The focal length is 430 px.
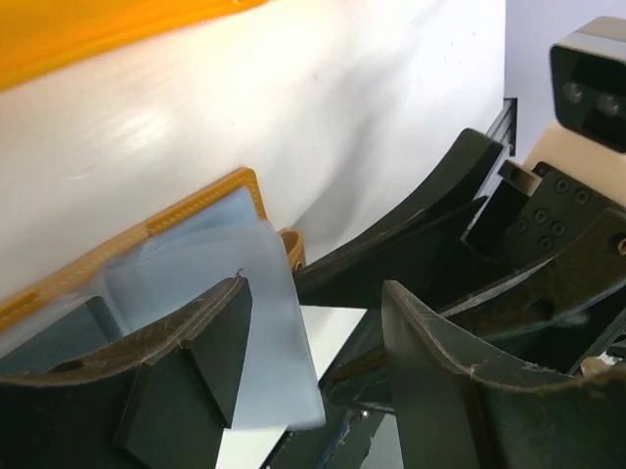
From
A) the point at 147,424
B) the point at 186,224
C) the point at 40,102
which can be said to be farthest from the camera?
the point at 186,224

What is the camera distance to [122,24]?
0.11 metres

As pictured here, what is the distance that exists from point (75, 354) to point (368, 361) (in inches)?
3.87

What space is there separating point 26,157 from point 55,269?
0.04m

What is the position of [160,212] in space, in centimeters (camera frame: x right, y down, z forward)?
(-5.9, -0.9, 16.6)

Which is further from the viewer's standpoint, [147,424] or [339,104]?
[339,104]

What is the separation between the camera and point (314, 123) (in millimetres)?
237

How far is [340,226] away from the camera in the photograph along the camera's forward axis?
0.28 meters

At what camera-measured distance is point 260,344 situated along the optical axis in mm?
166

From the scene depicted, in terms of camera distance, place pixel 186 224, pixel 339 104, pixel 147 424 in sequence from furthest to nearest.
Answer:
pixel 339 104 → pixel 186 224 → pixel 147 424

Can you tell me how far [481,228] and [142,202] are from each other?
0.15 metres

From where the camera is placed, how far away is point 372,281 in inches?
7.98

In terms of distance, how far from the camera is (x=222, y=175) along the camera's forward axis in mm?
189

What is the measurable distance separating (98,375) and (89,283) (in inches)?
3.69

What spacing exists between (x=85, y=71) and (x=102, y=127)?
1.7cm

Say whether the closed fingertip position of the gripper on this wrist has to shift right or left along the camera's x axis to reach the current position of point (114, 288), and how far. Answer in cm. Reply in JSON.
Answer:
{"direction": "left", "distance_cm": 7.0}

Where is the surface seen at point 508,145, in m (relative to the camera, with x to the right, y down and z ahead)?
(0.281, -0.129, 0.601)

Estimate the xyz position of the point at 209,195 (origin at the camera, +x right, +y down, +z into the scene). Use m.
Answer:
(-0.044, -0.017, 0.184)

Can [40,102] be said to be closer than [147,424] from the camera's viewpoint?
No

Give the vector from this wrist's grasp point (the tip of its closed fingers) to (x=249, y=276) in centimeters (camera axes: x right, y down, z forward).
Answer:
(-2.4, -0.3, 1.3)

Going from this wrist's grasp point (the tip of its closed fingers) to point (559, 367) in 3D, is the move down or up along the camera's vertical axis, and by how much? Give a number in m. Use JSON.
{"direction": "down", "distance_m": 0.032}

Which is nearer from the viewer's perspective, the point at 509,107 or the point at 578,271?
the point at 578,271

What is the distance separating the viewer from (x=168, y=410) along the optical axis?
0.254 feet

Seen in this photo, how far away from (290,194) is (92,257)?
0.358 ft

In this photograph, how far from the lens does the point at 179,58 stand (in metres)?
0.16

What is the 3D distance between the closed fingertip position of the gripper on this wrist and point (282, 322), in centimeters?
2.6

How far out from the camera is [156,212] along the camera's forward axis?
0.544 ft
